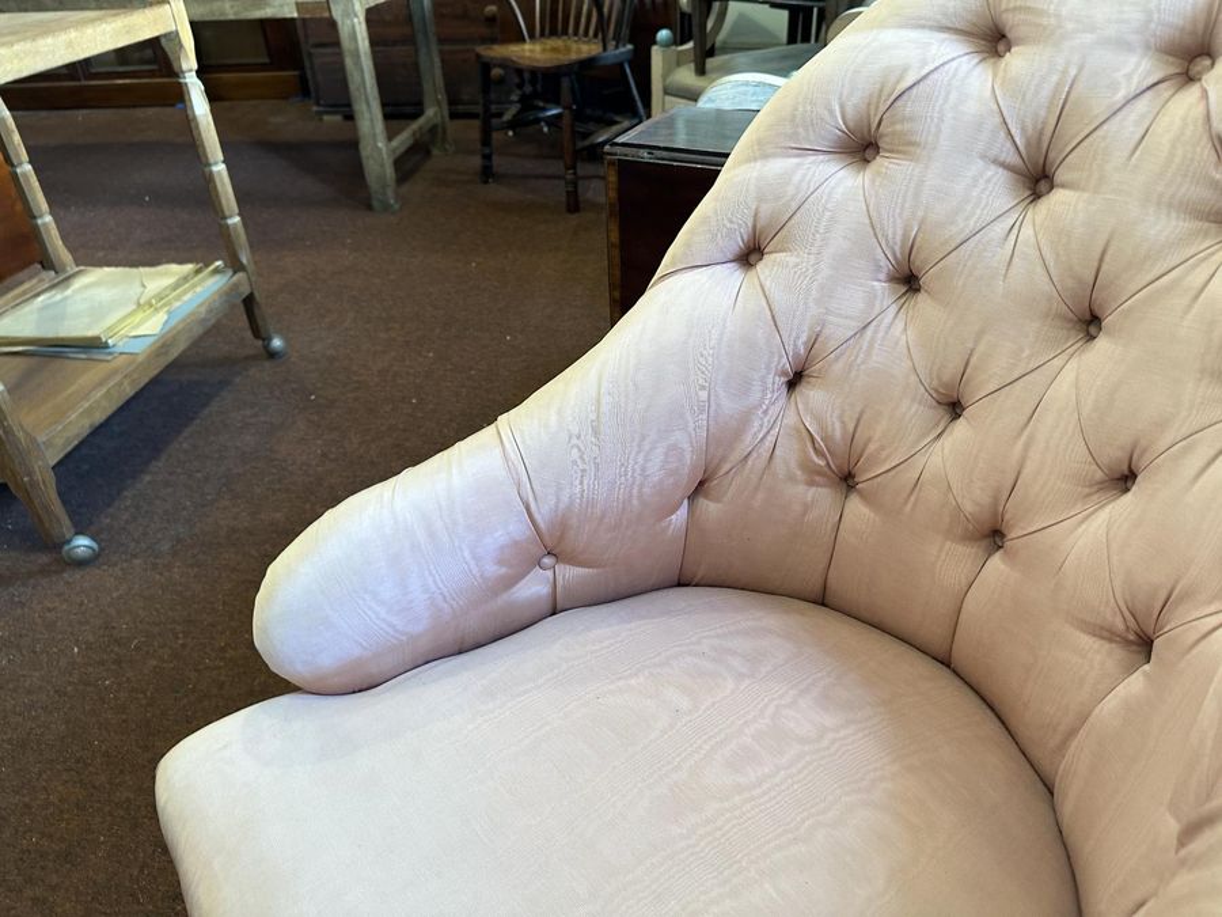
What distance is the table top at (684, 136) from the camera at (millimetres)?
Approx. 1967mm
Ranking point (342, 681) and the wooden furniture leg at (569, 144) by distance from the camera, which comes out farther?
The wooden furniture leg at (569, 144)
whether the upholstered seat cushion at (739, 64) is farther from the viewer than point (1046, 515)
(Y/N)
Y
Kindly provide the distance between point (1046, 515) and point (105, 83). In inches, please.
Approx. 165.6in
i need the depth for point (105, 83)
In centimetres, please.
Approx. 443.0cm
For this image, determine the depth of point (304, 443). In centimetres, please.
Approx. 226.5cm
